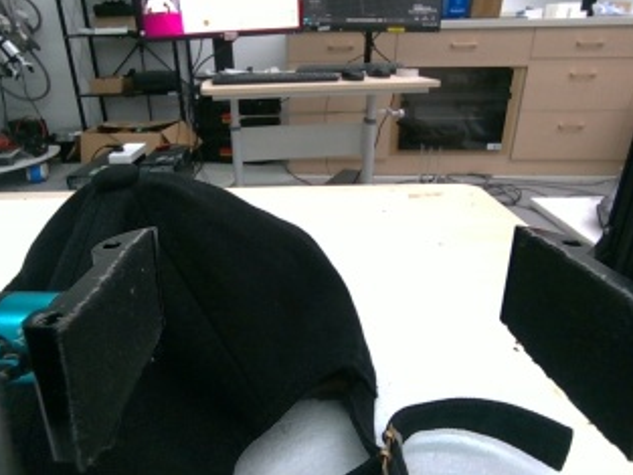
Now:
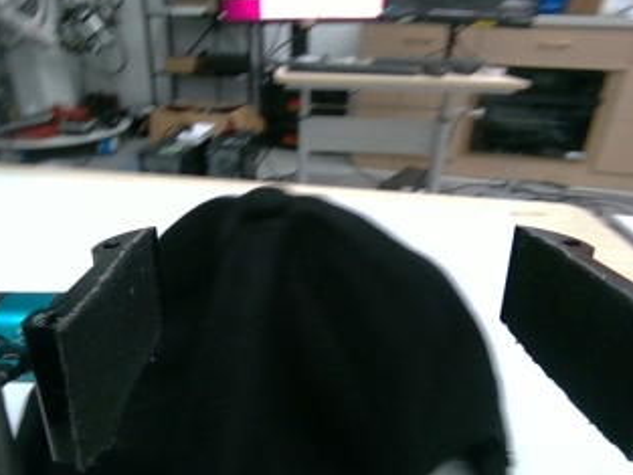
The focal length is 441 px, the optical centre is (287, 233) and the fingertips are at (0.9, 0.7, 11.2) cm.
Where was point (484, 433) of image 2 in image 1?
[340, 365]
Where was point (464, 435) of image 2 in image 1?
[322, 368]
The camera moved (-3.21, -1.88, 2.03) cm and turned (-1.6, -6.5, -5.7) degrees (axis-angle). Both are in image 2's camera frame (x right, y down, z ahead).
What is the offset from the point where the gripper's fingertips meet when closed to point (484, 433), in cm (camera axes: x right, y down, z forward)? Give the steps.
Match in image 1: (340, 365)
Lens distortion: small
Without the rotation = (340, 365) rotated by (1.6, 6.5, 5.7) degrees = (378, 361)
Shift in x = 378 - 484 = -106 px
Pixels from centre = 378 - 287 = 91 px
Depth = (focal length * move right - pixels from centre * move ahead) / shift = (441 * (-3.21) - 91 * 2.03) / (-106) = (-1415.61 - 184.73) / (-106) = -1600.34 / (-106) = 15.1 cm
Right of the camera = (x - centre x) * depth / focal length = (484 - 287) * 15.1 / 441 = 6.7 cm
Down from the camera = (y - centre y) * depth / focal length = (433 - 233) * 15.1 / 441 = 6.8 cm
Offset = (right, down, depth) - fingertips = (6.7, 6.8, 15.1) - (0.9, 0.7, 11.2) = (5.8, 6.1, 3.9) cm
Would closing now pinch that exact spot? no
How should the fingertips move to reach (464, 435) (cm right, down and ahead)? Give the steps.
Match in image 1: (322, 368)
Lens distortion: small
Without the rotation = (322, 368) rotated by (1.6, 6.5, 5.7) degrees = (359, 362)
Shift in x = 359 - 464 = -105 px
Pixels from centre = 359 - 287 = 72 px
Depth = (focal length * move right - pixels from centre * move ahead) / shift = (441 * (-3.21) - 72 * 2.03) / (-105) = (-1415.61 - 146.16) / (-105) = -1561.77 / (-105) = 14.9 cm
Right of the camera = (x - centre x) * depth / focal length = (464 - 287) * 14.9 / 441 = 6.0 cm
Down from the camera = (y - centre y) * depth / focal length = (435 - 233) * 14.9 / 441 = 6.8 cm
Offset = (right, down, depth) - fingertips = (6.0, 6.8, 14.9) - (0.9, 0.7, 11.2) = (5.1, 6.1, 3.7) cm
Would closing now pinch that exact spot? no
